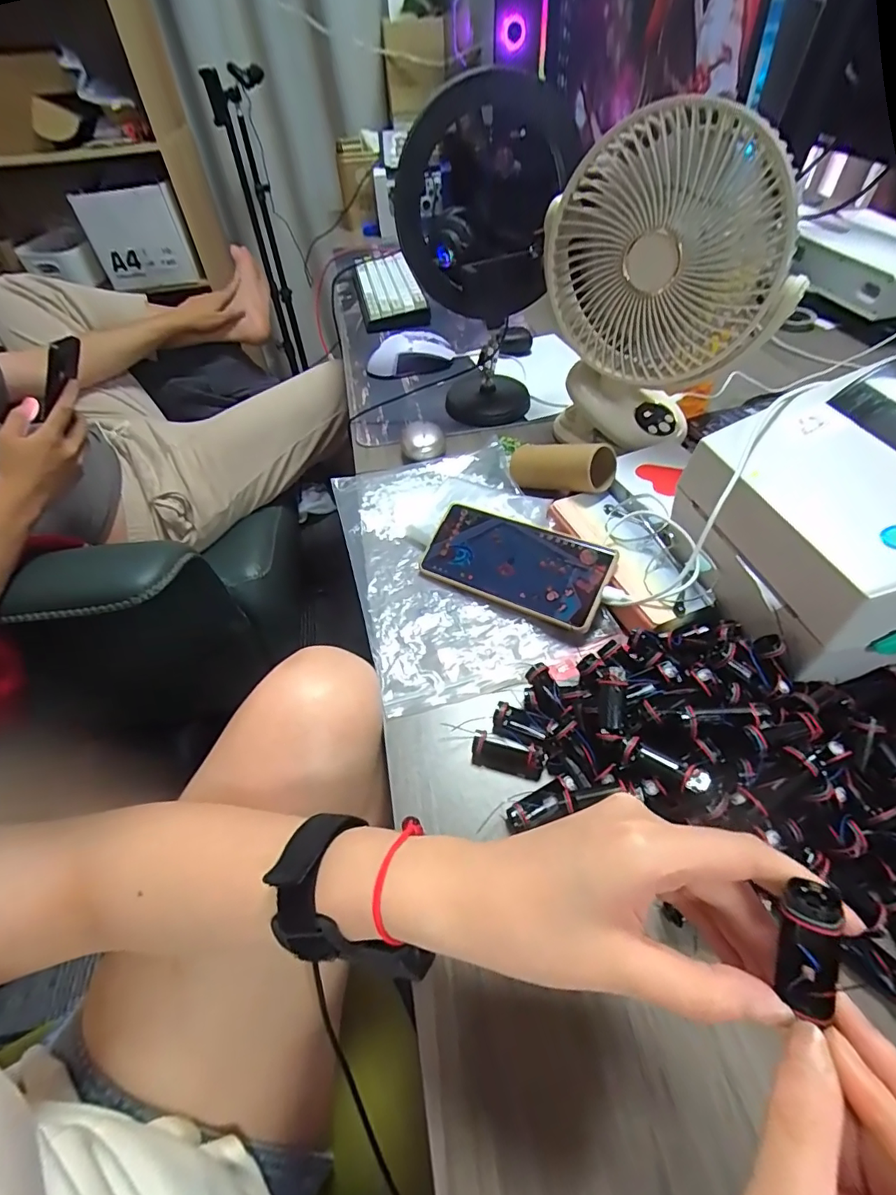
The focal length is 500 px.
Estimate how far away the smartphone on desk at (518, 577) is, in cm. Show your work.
Edge pixels: (430, 541), (601, 600)
True span ≈ 15.7 cm
Apparent span = √((601 − 430)² + (600 − 541)²) = 181 px
Distance from the camera = focal length × true span ÷ apparent span = 500 × 15.7 ÷ 181 = 43.4 cm
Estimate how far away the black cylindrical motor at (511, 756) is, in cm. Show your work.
Edge pixels: (471, 746), (544, 767)
True span ≈ 5.2 cm
Apparent span = √((544 − 471)² + (767 − 746)²) = 76 px
Distance from the camera = focal length × true span ÷ apparent span = 500 × 5.2 ÷ 76 = 34.2 cm
